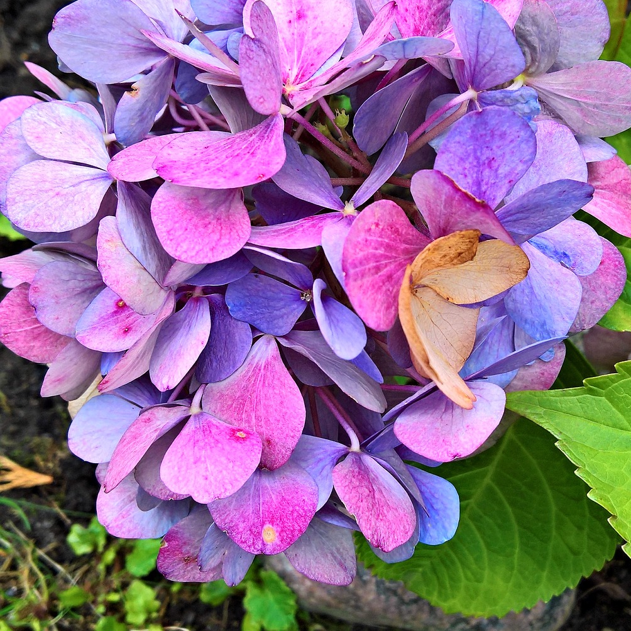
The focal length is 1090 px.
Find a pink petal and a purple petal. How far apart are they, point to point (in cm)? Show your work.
Pink petal: pixel (224, 156), depth ≈ 20.8 cm
Purple petal: pixel (261, 401), depth ≈ 22.4 cm
Difference across the image ≈ 4.9 cm
Depth difference = 22.4 - 20.8 = 1.6 cm
Total distance = √(difference across the image² + depth difference²) = √(4.9² + 1.6²) = 5.2 cm
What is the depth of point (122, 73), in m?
0.236
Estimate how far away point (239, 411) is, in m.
0.223
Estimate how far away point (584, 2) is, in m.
0.250
